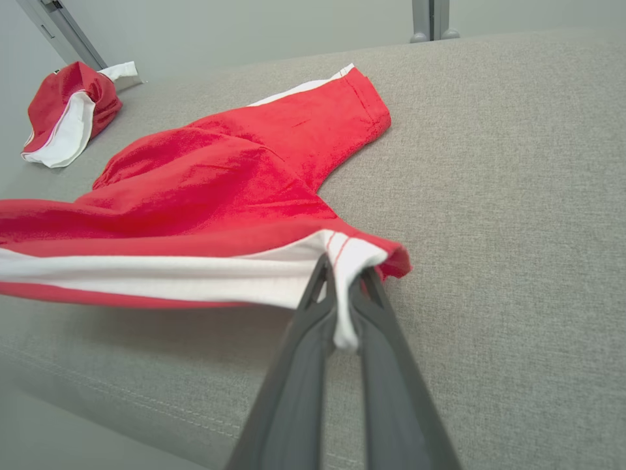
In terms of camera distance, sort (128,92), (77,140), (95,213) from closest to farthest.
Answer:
(95,213), (77,140), (128,92)

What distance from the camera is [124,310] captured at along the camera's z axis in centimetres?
27.6

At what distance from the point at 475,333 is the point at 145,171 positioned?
0.31 meters

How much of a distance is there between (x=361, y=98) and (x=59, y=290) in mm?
271

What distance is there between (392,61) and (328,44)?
0.50 metres

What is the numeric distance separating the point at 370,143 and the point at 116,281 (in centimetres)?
22.3

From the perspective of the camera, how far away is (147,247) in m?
0.18

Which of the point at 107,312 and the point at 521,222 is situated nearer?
the point at 521,222

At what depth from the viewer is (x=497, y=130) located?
0.26m

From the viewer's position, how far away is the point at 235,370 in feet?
0.73

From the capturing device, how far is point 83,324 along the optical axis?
0.939 feet

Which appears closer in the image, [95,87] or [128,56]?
[95,87]

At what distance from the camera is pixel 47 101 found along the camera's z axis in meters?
0.53

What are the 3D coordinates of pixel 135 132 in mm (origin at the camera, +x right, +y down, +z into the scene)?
(-239, -138, 444)

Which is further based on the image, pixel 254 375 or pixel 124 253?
pixel 254 375

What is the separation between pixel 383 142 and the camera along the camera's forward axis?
11.32 inches

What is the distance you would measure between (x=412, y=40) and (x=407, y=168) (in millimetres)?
638

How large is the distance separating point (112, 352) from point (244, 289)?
0.617 feet

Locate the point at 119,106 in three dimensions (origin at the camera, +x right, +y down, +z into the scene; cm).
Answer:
(-30.0, -19.9, 50.9)

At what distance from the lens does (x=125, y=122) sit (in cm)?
48.1

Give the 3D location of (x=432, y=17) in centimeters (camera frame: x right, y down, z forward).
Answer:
(26.6, -48.5, 69.4)

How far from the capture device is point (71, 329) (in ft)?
0.95

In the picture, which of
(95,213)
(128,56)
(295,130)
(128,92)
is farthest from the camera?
(128,56)
